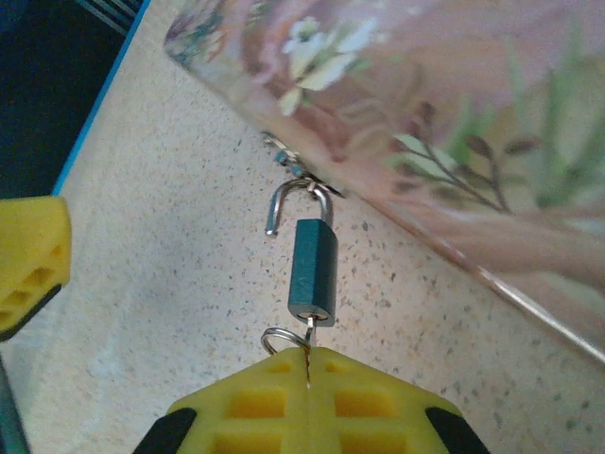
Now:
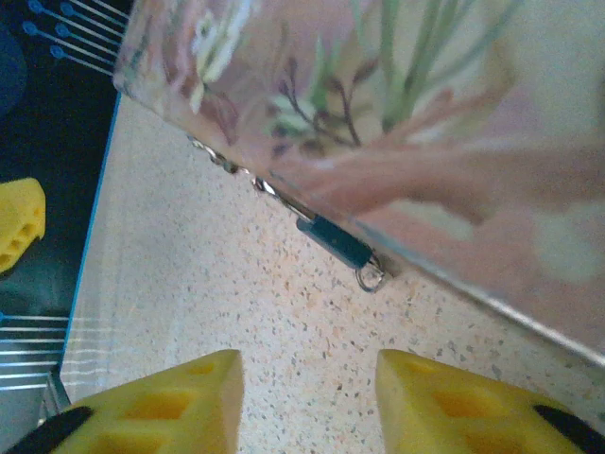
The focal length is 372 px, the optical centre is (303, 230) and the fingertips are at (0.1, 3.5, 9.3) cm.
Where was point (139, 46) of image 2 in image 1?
[206, 20]
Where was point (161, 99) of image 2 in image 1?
[236, 87]
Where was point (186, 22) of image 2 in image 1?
[278, 18]
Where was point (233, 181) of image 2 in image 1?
[247, 176]
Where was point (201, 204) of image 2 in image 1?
[205, 190]
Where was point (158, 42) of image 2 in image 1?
[236, 25]
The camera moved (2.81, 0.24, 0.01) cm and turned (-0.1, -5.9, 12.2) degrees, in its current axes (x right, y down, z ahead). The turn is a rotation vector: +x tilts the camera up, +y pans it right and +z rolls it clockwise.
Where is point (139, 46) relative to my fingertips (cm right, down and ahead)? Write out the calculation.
Match in image 1: (206, 20)
Lens distortion: small
Without the rotation = (206, 20) rotated by (0.1, 5.9, -12.2) degrees = (205, 45)
Parallax in x = 205 − 139 = 66 px
Pixels from centre = 205 − 303 = -98 px
Depth = (focal length × move right − pixels from centre × move ahead) ÷ parallax = (372 × 2.81 − (-98) × 0.01) ÷ 66 = (1045.32 − (-0.98)) ÷ 66 = 1046.3 ÷ 66 = 15.9 cm
Right of the camera ≈ -7.1 cm
Down from the camera ≈ -8.0 cm
Offset = (right, down, depth) − fingertips = (-7.1, -8.0, 15.9) − (0.1, 3.5, 9.3) = (-7.2, -11.5, 6.6) cm
Would the fingertips close on that exact spot? no
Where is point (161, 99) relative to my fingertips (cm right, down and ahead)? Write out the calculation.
Match in image 1: (236, 87)
Lens distortion: small
Without the rotation = (236, 87) rotated by (0.1, 5.9, -12.2) degrees = (247, 102)
Parallax in x = 247 − 161 = 86 px
Pixels from centre = 247 − 303 = -56 px
Depth = (focal length × move right − pixels from centre × move ahead) ÷ parallax = (372 × 2.81 − (-56) × 0.01) ÷ 86 = (1045.32 − (-0.56)) ÷ 86 = 1045.88 ÷ 86 = 12.2 cm
Right of the camera = (x − centre x) × depth ÷ focal length = (161 − 303) × 12.2 ÷ 372 = -4.7 cm
Down from the camera = (y − centre y) × depth ÷ focal length = (99 − 230) × 12.2 ÷ 372 = -4.3 cm
Offset = (right, down, depth) − fingertips = (-4.7, -4.3, 12.2) − (0.1, 3.5, 9.3) = (-4.8, -7.8, 2.9) cm
Would the fingertips close on that exact spot? no
